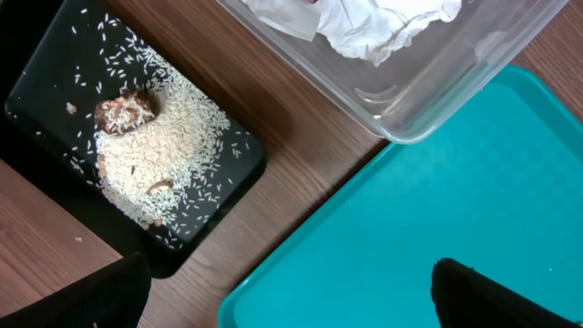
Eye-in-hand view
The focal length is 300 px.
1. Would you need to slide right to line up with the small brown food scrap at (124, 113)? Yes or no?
no
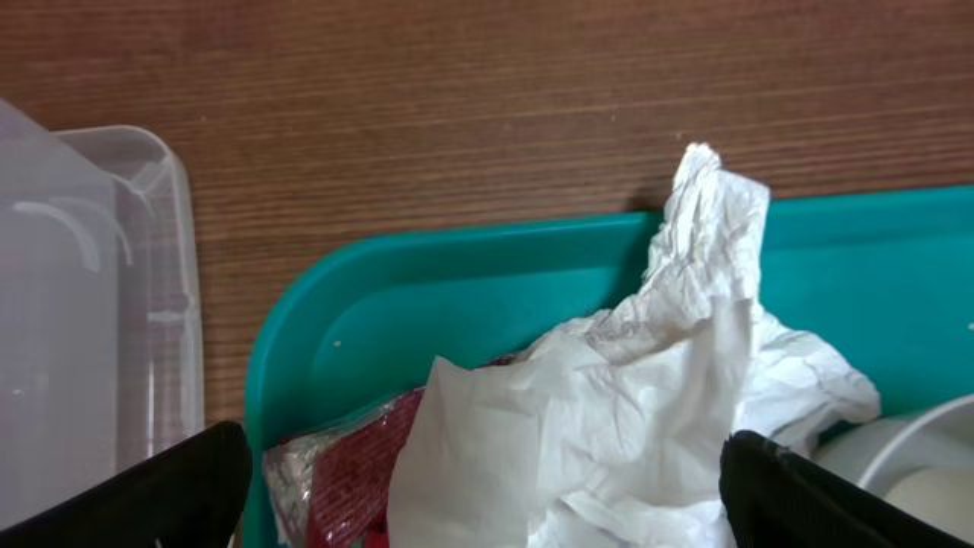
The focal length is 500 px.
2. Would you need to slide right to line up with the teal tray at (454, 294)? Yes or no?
no
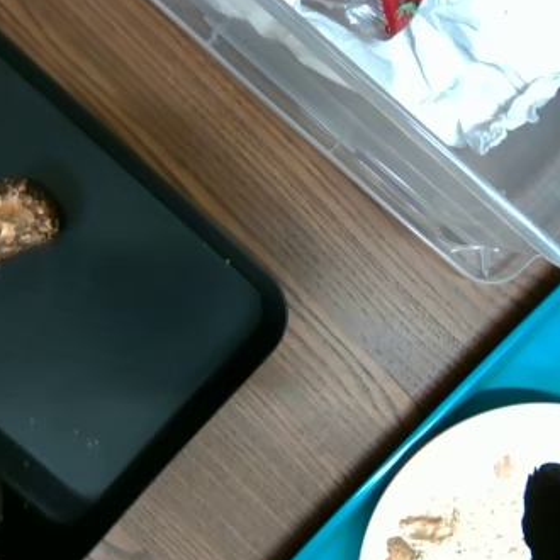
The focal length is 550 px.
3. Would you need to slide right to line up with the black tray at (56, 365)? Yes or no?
no
